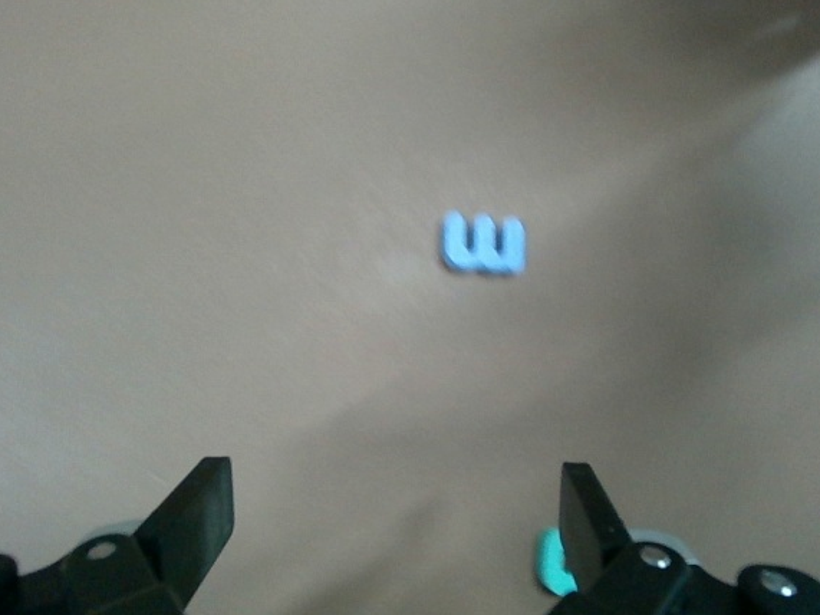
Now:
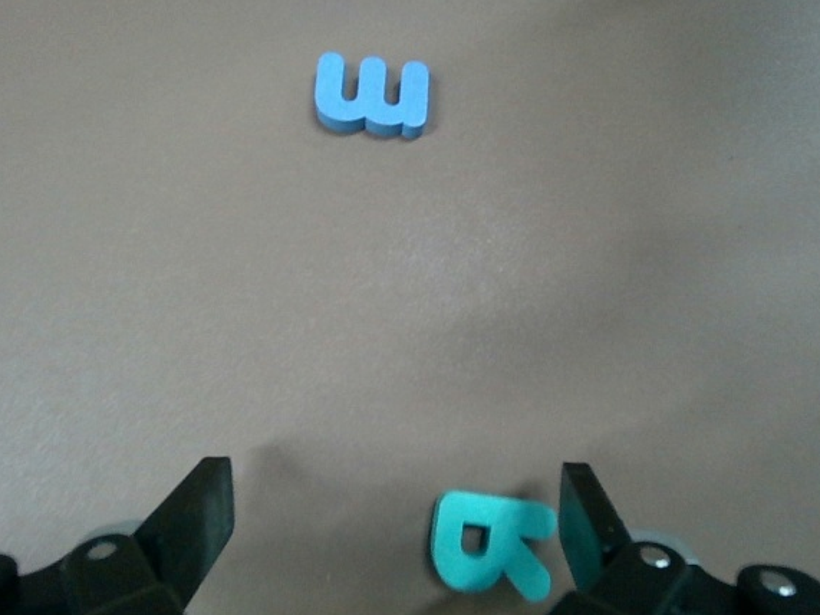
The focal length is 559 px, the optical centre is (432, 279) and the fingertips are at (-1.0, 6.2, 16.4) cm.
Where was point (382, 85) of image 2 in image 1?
[494, 242]
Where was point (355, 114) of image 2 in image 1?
[474, 263]
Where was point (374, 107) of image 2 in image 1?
[489, 259]
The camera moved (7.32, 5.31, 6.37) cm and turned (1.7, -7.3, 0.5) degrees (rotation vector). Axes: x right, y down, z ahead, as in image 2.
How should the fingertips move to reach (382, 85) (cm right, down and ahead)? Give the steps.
In image 1: (494, 242)
Lens distortion: small
Corrected for the turn = (494, 242) rotated by (-1.7, 7.3, -0.5) degrees = (567, 257)
Parallax in x = 567 - 382 = 185 px
Pixels from centre = 567 - 432 = 135 px
Depth = (focal length * move right - pixels from centre * move ahead) / parallax = (559 * 7.32 - 135 * 6.37) / 185 = (4091.88 - 859.95) / 185 = 3231.93 / 185 = 17.5 cm
Right of the camera = (x - centre x) * depth / focal length = (382 - 432) * 17.5 / 559 = -1.6 cm
Down from the camera = (y - centre y) * depth / focal length = (85 - 279) * 17.5 / 559 = -6.1 cm
From the fingertips = (right, down, depth) - fingertips = (-1.6, -6.1, 17.5) - (-1.0, 6.2, 16.4) = (-0.6, -12.3, 1.1) cm
Between the fingers? no
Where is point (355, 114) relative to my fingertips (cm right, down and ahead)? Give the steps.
In image 1: (474, 263)
Lens distortion: small
Corrected for the turn = (474, 263) rotated by (-1.7, 7.3, -0.5) degrees = (547, 279)
Parallax in x = 547 - 355 = 192 px
Pixels from centre = 547 - 432 = 115 px
Depth = (focal length * move right - pixels from centre * move ahead) / parallax = (559 * 7.32 - 115 * 6.37) / 192 = (4091.88 - 732.55) / 192 = 3359.33 / 192 = 17.5 cm
Right of the camera = (x - centre x) * depth / focal length = (355 - 432) * 17.5 / 559 = -2.4 cm
Down from the camera = (y - centre y) * depth / focal length = (114 - 279) * 17.5 / 559 = -5.2 cm
From the fingertips = (right, down, depth) - fingertips = (-2.4, -5.2, 17.5) - (-1.0, 6.2, 16.4) = (-1.4, -11.4, 1.1) cm
Between the fingers? no
